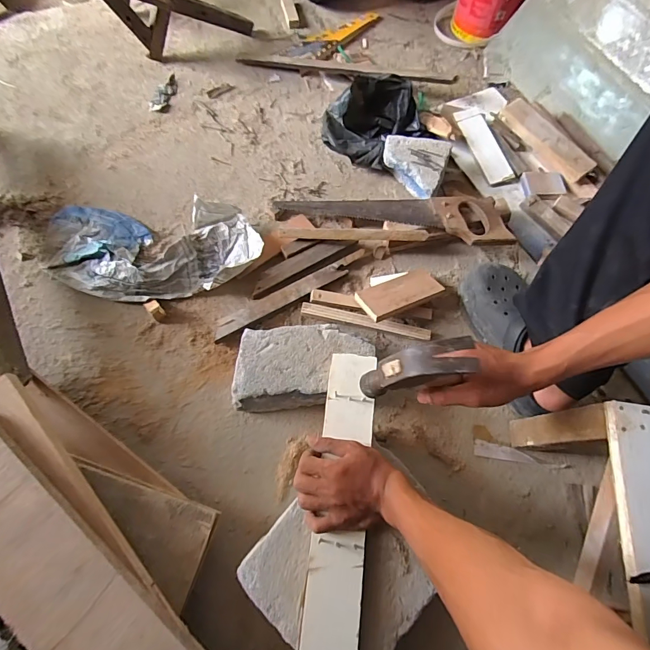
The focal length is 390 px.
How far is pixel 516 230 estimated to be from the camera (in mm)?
758

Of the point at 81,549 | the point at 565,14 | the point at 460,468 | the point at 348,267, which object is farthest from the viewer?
the point at 565,14

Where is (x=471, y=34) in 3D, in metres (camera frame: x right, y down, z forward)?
(0.360, -0.715, 0.946)

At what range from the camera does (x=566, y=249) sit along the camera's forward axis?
518 mm

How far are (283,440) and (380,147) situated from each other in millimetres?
578

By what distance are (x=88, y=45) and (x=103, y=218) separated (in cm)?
48.1

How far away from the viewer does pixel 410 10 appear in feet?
3.300

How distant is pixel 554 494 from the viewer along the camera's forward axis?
0.590m

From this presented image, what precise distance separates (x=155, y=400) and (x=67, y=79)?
750 mm

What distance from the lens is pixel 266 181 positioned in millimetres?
774

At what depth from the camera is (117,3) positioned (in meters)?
0.737

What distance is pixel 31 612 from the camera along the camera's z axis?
0.425 m

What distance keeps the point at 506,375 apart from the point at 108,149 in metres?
0.834

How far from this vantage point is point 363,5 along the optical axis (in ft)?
3.288

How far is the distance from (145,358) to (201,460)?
0.190 meters

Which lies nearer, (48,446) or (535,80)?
(48,446)

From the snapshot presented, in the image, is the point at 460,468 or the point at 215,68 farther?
the point at 215,68

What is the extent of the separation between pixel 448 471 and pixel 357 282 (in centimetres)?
34.6

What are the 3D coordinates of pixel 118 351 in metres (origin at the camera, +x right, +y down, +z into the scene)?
(-0.338, 0.043, 0.631)

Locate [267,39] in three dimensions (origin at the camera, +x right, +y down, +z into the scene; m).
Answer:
(-0.137, -0.686, 0.924)

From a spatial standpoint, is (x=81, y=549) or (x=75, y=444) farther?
(x=75, y=444)

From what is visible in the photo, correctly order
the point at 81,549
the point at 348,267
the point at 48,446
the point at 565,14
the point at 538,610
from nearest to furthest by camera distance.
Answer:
the point at 538,610, the point at 81,549, the point at 48,446, the point at 348,267, the point at 565,14

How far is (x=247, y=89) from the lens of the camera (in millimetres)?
861
